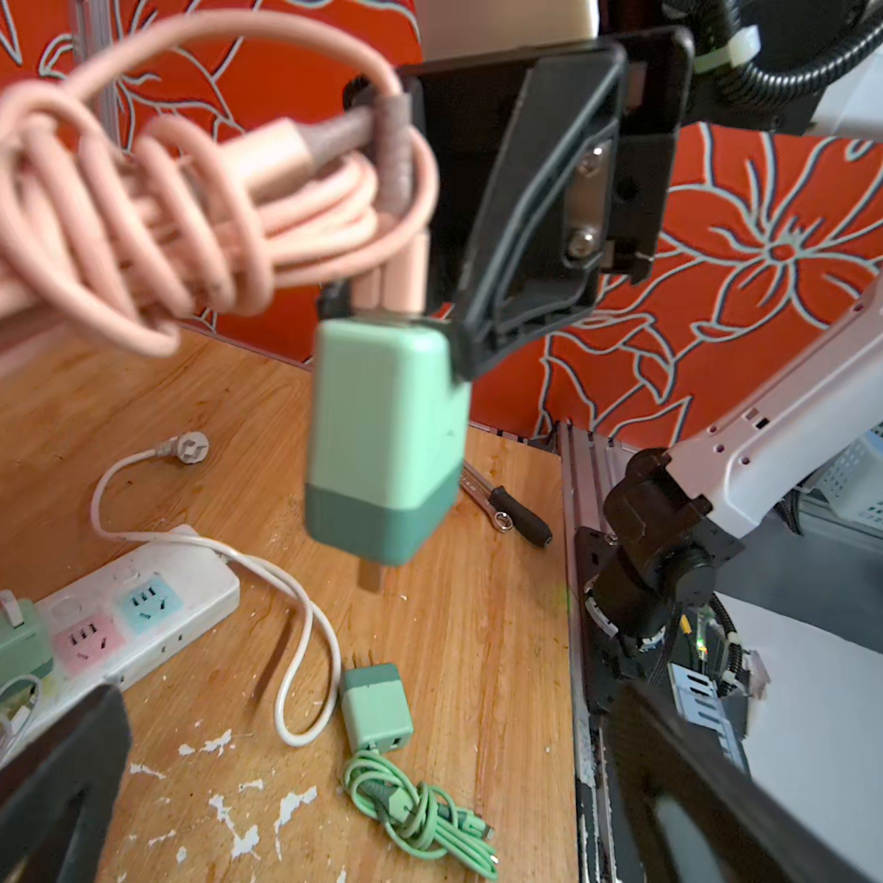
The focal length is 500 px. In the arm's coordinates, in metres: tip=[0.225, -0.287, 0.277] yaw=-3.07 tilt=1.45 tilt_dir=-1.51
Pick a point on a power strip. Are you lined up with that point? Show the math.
Power strip: pixel (142, 611)
Going straight down, the gripper lands: below the image
Offset right in the image ≈ -0.126 m
Offset up in the image ≈ 0.175 m
Image right, in the arm's axes = (cos(yaw), sin(yaw)) = (cos(-3.07), sin(-3.07)) = (-0.997, -0.072)
Image up, in the arm's axes = (-sin(yaw), cos(yaw)) = (0.072, -0.997)
Move = offset right · image right + offset up · image up = -0.126 · (-0.997, -0.072) + 0.175 · (0.072, -0.997) = (0.138, -0.165) m
Goal = tip + move = (0.225, -0.287) + (0.138, -0.165) = (0.363, -0.452) m
Length of the move = √(0.138² + (-0.165)²) = 0.215 m
Lined up (within 0.02 m)? 0.215 ≥ 0.02, so no
